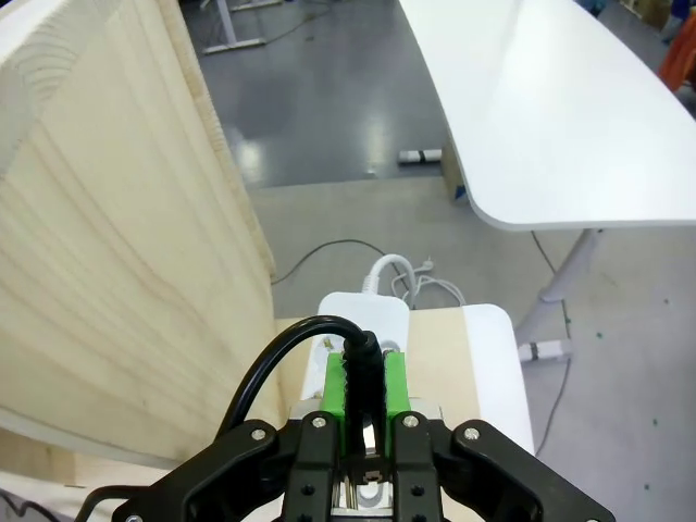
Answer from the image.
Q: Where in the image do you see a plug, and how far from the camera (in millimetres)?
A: (x=359, y=350), 132 millimetres
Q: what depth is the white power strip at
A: 285 millimetres
